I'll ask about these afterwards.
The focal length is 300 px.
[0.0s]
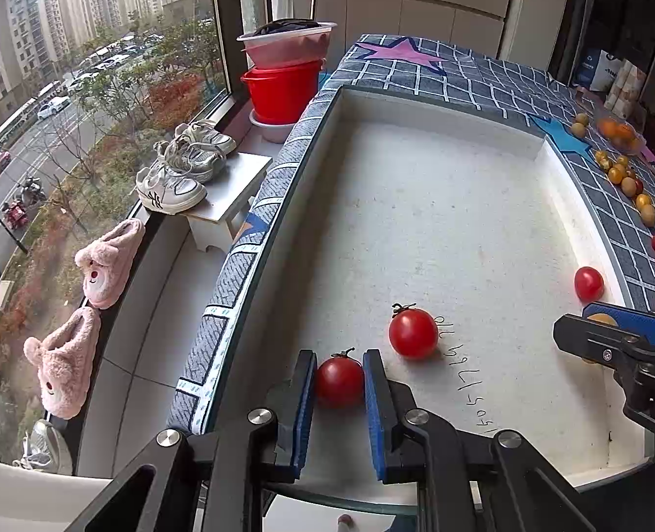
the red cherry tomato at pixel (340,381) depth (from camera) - 11 cm
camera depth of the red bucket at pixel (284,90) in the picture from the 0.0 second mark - 101 cm
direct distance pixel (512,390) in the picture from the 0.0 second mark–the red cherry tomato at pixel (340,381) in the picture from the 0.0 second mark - 9 cm
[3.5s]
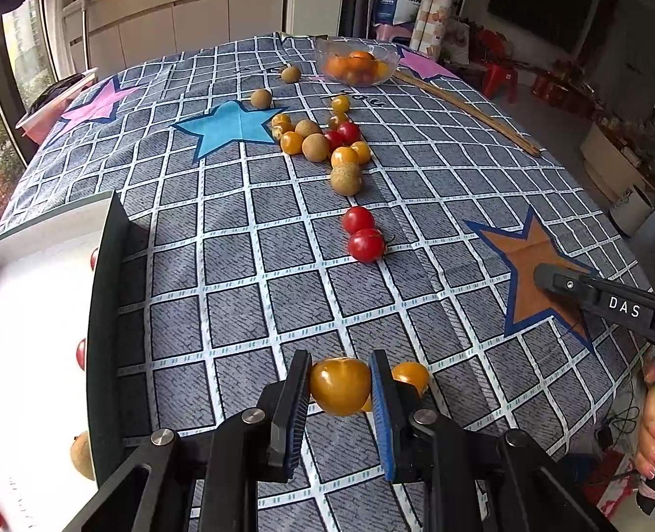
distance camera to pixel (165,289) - 18 cm
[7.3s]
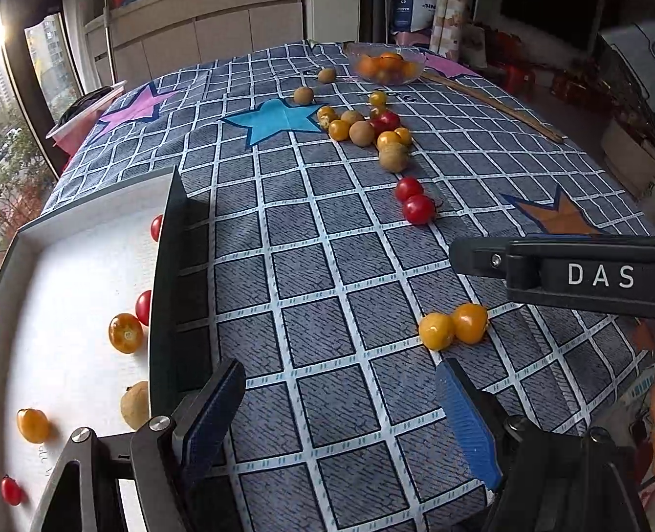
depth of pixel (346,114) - 28 cm
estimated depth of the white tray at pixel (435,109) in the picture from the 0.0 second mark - 24 cm
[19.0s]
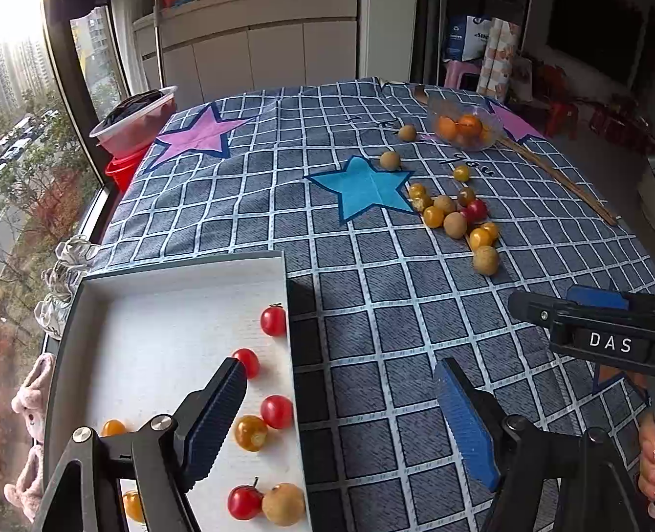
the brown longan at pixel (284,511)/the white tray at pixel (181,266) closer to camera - the brown longan
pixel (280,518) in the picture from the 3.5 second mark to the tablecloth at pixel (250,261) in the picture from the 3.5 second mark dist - 16 cm
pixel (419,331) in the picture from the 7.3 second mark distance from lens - 15 cm
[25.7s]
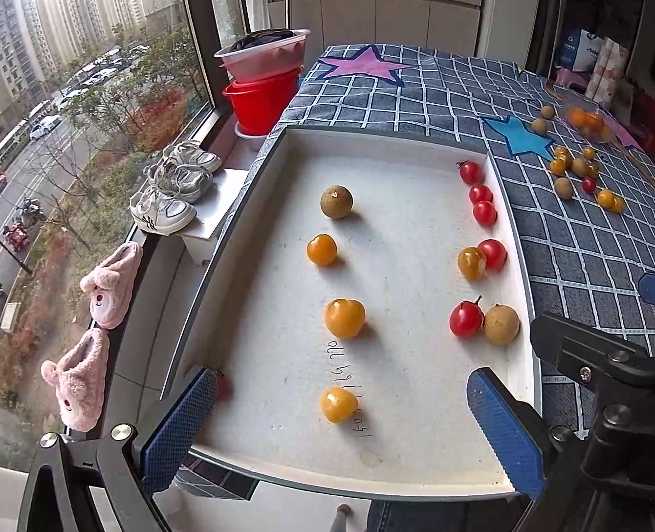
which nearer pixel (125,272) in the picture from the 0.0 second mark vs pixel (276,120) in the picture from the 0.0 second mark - pixel (125,272) in the picture from the 0.0 second mark
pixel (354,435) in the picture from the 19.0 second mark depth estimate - 18 cm
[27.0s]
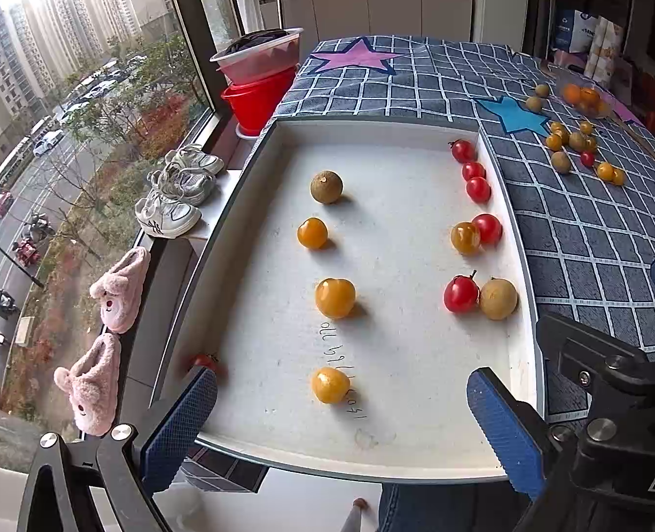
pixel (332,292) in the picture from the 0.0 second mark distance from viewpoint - 15 cm
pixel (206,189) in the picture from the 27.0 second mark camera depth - 82 cm
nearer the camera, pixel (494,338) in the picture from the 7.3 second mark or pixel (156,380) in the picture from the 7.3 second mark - pixel (156,380) in the picture from the 7.3 second mark
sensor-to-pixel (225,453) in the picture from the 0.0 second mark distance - 6 cm
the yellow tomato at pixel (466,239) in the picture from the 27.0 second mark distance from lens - 19 cm
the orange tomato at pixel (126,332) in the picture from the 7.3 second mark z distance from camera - 14 cm
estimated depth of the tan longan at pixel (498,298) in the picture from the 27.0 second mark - 16 cm
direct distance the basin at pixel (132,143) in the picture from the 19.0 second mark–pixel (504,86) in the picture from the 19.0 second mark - 185 cm
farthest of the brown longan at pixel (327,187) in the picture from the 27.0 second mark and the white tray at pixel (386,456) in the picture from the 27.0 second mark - the brown longan
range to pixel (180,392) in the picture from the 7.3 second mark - 14 cm
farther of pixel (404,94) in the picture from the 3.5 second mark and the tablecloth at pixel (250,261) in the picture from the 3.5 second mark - pixel (404,94) in the picture from the 3.5 second mark
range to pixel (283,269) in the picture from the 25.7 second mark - 22 cm
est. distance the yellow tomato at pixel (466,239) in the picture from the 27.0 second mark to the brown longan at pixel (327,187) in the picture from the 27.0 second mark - 11 cm
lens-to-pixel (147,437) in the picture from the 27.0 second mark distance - 6 cm
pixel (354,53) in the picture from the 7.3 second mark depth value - 39 cm
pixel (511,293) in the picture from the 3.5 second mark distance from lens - 19 cm
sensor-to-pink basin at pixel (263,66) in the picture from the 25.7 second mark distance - 93 cm
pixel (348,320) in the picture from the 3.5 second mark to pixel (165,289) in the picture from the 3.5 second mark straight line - 12 cm
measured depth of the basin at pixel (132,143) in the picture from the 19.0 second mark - 86 cm
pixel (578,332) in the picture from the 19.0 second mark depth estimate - 10 cm
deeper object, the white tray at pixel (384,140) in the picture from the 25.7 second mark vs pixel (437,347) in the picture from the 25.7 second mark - the white tray at pixel (384,140) in the picture from the 25.7 second mark
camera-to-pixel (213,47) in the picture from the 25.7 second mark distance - 100 cm
